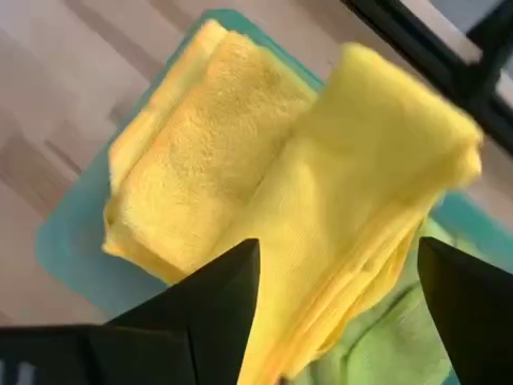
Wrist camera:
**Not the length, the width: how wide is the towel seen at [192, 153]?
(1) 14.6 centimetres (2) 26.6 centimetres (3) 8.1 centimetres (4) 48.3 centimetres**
3

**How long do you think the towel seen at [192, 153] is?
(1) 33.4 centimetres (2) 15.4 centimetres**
2

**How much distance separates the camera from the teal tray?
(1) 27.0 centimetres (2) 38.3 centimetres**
1

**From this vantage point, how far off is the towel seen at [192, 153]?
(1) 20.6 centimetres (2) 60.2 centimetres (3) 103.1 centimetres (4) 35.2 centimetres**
1

